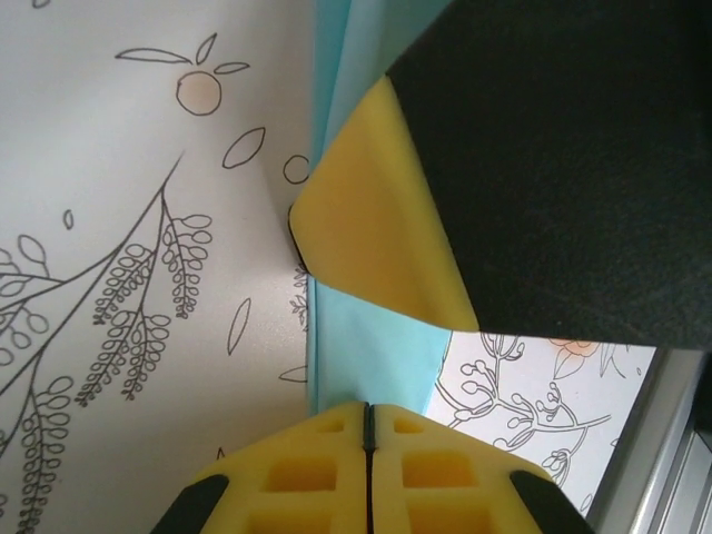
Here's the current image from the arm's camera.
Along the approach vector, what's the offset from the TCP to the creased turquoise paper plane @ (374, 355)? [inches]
0.3 in
